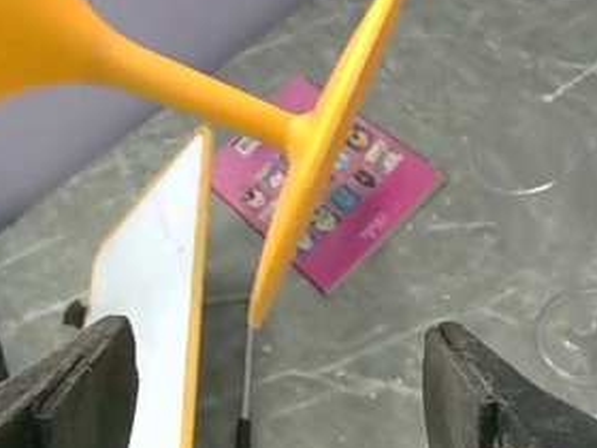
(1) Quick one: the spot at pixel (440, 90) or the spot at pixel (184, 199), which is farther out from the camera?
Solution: spot at pixel (440, 90)
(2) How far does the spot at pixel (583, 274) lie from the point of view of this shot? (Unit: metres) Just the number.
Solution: 0.567
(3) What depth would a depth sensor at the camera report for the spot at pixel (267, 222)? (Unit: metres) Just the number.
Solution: 0.699
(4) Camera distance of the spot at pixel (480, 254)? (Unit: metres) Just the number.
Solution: 0.608
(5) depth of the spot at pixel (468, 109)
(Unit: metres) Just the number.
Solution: 0.684
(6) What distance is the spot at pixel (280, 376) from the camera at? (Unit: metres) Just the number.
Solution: 0.623
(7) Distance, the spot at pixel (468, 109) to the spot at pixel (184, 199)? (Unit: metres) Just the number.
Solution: 0.252
